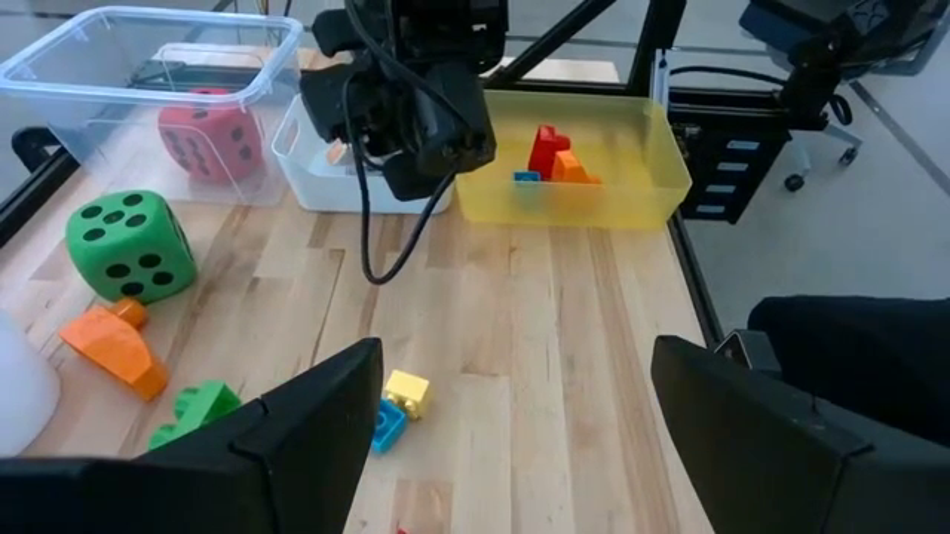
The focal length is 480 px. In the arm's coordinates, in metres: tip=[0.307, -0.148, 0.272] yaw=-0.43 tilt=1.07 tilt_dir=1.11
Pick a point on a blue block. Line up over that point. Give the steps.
Blue block: at (391, 417)
Spot straight below the gripper: below the picture
Gap right in the picture ~ -0.065 m
Gap up in the picture ~ 0.104 m
Picture right, in the arm's axes = (cos(yaw), sin(yaw)) = (cos(-0.43), sin(-0.43)) = (0.909, -0.417)
Picture up, in the arm's axes = (-sin(yaw), cos(yaw)) = (0.417, 0.909)
Move = gap right * picture right + gap up * picture up = -0.065 * (0.909, -0.417) + 0.104 * (0.417, 0.909) = (-0.016, 0.122) m
Target = tip + move = (0.307, -0.148) + (-0.016, 0.122) = (0.291, -0.026) m
Length of the move = sqrt((-0.016)**2 + 0.122**2) = 0.123 m
Lined up already (within 0.02 m)? 0.123 >= 0.02, so no
